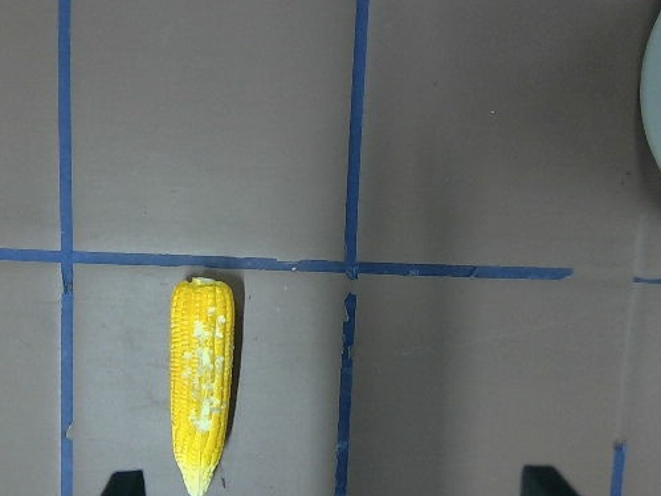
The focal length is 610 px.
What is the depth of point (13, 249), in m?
0.517
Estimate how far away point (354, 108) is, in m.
0.500
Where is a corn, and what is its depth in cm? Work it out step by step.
Location: (202, 303)
Endpoints: (171, 387), (229, 388)
Size in pixels = sqrt((229 - 171)**2 + (388 - 387)**2) = 58 px
Actual size ~ 4.6 cm
Distance from the camera = focal length * actual size / size in pixels = 610 * 4.6 / 58 = 48.4 cm
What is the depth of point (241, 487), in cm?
54.0
